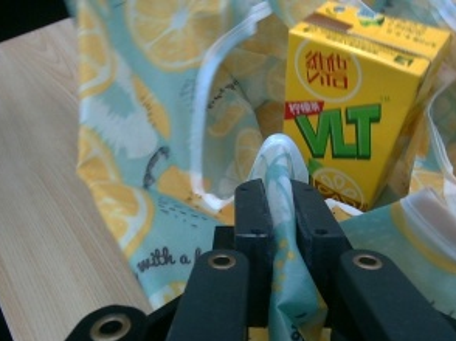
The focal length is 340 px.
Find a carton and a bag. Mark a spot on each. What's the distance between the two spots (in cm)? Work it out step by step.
Carton: pixel (351, 101), depth ~ 16.0 cm
Bag: pixel (149, 155), depth ~ 21.1 cm
Gap in the image plane ~ 11.2 cm
Depth gap = 21.1 - 16.0 = 5.1 cm
Straight-line distance = sqrt(gap in the image plane**2 + depth gap**2) = sqrt(11.2**2 + 5.1**2) = 12.3 cm
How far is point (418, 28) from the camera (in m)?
0.148
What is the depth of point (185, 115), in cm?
21.2
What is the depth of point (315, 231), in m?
0.082
